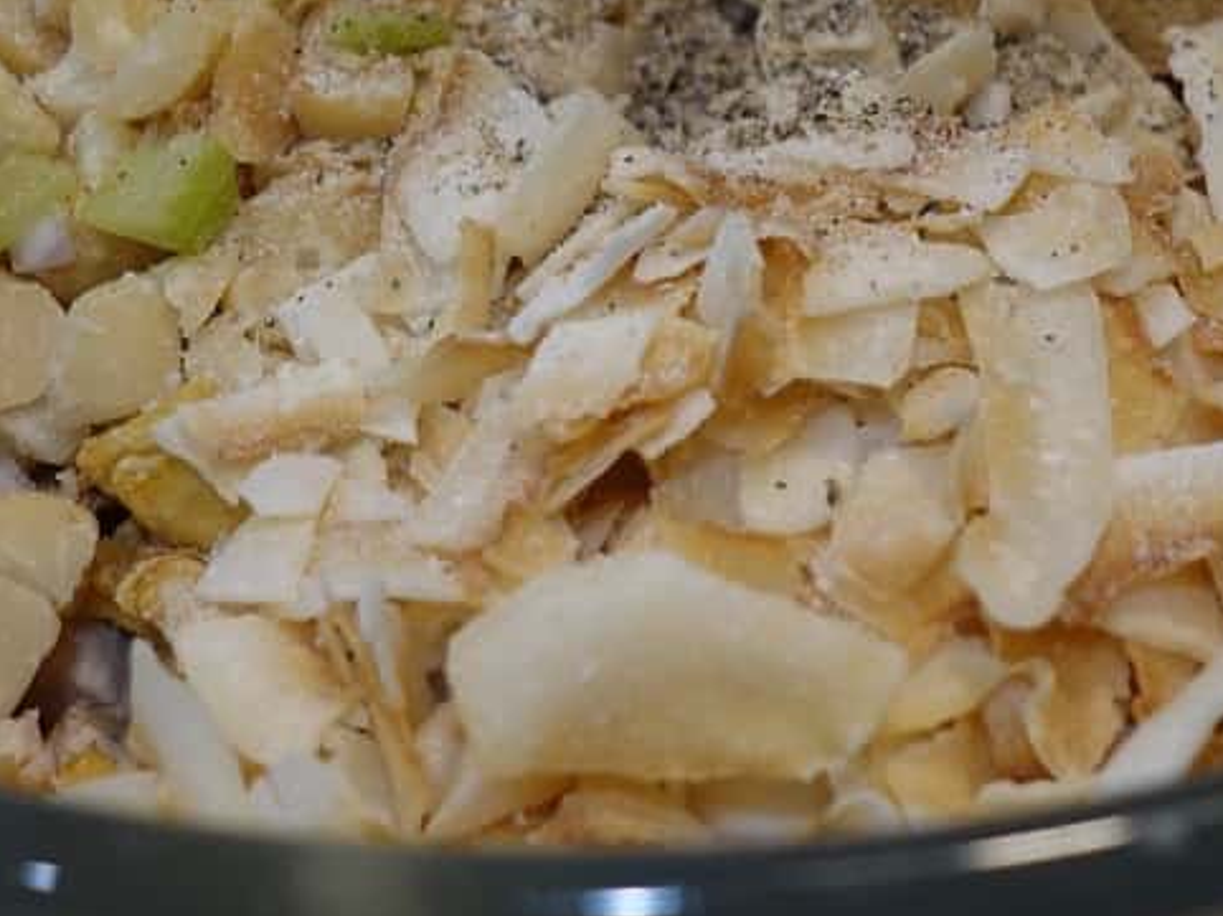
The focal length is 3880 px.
camera range to the toasted coconut flake at <660, 678>: 27 cm
longest side of the toasted coconut flake at <660, 678>: 3 cm
